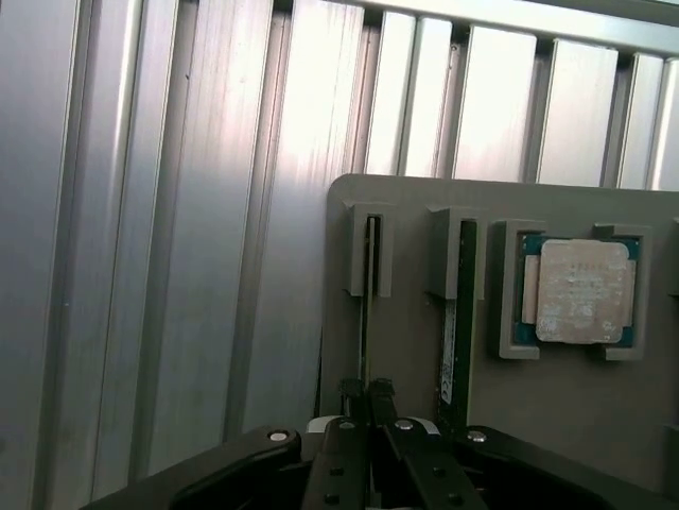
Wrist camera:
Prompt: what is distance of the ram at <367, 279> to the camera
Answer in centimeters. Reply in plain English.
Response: I'd estimate 16.3 centimetres.

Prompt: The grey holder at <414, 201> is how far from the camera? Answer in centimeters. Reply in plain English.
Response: 18.1 centimetres or so.

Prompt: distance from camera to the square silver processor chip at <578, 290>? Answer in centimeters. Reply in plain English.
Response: 17.3 centimetres from the camera.

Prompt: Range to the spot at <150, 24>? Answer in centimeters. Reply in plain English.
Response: Its depth is about 17.8 centimetres.

